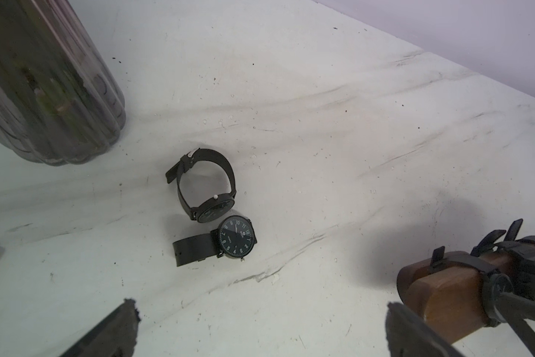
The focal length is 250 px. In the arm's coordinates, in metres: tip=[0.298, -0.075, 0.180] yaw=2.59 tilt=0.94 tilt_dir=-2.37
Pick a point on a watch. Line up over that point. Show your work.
Watch: pixel (231, 241)
Going straight down, the gripper lands at: (210, 306)
Offset right in the image ~ 0.014 m
Offset up in the image ~ 0.055 m
Image right, in the arm's axes = (cos(yaw), sin(yaw)) = (cos(2.59), sin(2.59)) = (-0.852, 0.524)
Image up, in the arm's axes = (-sin(yaw), cos(yaw)) = (-0.524, -0.852)
Move = offset right * image right + offset up * image up = 0.014 * (-0.852, 0.524) + 0.055 * (-0.524, -0.852) = (-0.041, -0.040) m
Goal = tip + move = (0.298, -0.075) + (-0.041, -0.040) = (0.257, -0.115) m
Length of the move = sqrt((-0.041)**2 + (-0.040)**2) = 0.057 m
Already lined up (within 0.02 m)? 0.057 >= 0.02, so no
